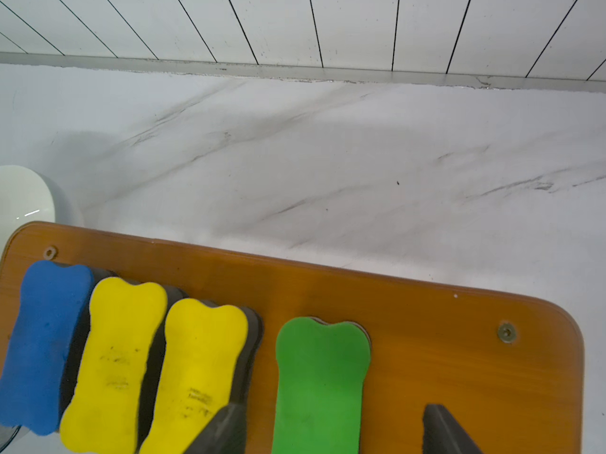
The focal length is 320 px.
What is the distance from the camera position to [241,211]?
0.338m

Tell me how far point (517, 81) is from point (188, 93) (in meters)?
0.363

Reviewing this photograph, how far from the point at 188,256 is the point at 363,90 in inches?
10.57

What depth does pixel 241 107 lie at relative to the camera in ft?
1.219

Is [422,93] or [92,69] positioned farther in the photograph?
[92,69]

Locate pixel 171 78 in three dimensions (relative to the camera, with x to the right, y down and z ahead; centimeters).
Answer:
(-15.3, -16.3, 40.2)

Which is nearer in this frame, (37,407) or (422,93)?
(37,407)

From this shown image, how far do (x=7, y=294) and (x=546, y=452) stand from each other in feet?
0.864

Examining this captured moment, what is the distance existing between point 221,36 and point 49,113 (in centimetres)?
23.6

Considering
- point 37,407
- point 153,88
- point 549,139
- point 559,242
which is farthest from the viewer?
point 153,88

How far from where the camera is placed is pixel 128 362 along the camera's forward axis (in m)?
0.138

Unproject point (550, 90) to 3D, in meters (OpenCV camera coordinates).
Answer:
(0.250, -0.128, 0.303)

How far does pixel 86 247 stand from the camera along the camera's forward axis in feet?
0.576

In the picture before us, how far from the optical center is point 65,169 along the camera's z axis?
39.7 cm

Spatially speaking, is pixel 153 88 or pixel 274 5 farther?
pixel 153 88

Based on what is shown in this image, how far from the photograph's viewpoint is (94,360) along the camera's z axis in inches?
5.57

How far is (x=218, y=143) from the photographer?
1.198 ft

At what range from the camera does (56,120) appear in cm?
41.9

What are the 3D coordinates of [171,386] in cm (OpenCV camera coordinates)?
(-5.2, 6.0, 13.1)

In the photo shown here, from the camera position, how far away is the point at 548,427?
11.6cm

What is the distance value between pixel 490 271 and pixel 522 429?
0.582 feet

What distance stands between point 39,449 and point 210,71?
403 millimetres

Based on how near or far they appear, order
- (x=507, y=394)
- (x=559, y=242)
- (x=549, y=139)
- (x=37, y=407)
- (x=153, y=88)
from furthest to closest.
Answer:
1. (x=153, y=88)
2. (x=549, y=139)
3. (x=559, y=242)
4. (x=37, y=407)
5. (x=507, y=394)
